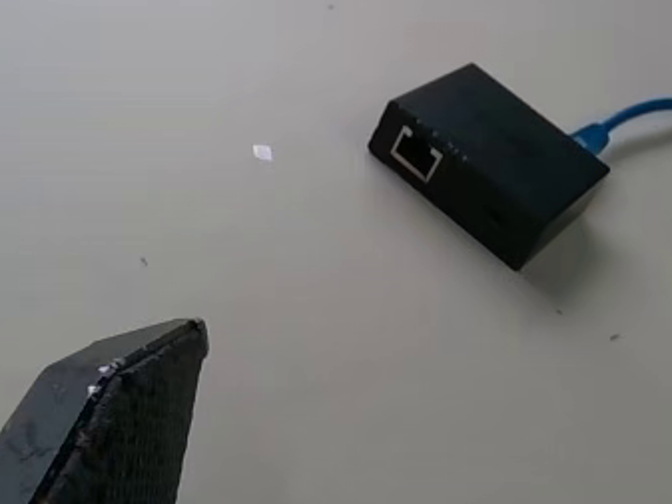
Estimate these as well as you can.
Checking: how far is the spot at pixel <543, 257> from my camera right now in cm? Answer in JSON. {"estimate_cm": 22.1}
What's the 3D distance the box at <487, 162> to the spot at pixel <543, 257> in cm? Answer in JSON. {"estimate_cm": 3.2}
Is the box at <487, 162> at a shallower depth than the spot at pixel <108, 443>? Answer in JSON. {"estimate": false}
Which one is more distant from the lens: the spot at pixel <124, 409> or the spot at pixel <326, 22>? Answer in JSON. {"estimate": "spot at pixel <326, 22>"}
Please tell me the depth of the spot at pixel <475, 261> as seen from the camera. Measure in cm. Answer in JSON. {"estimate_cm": 21.1}
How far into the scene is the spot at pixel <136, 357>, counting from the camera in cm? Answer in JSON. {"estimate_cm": 8.1}
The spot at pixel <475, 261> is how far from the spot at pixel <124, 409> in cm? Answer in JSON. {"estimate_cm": 14.8}
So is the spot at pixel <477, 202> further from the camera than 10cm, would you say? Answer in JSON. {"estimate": true}
